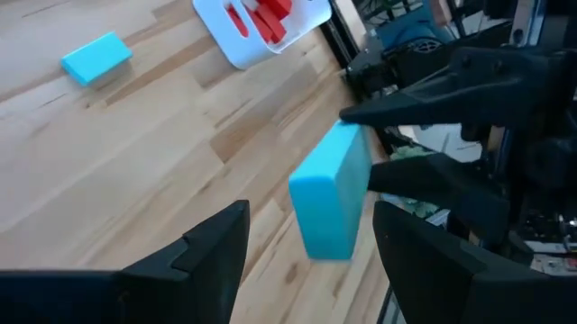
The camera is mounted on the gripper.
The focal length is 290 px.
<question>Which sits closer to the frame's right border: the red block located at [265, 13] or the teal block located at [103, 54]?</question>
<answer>The red block</answer>
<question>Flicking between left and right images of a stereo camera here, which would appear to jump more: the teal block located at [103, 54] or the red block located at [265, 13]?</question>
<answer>The teal block</answer>
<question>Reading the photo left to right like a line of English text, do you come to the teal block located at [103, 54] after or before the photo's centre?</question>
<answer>Before</answer>
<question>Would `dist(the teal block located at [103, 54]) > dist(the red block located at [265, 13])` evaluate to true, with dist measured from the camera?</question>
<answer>No</answer>
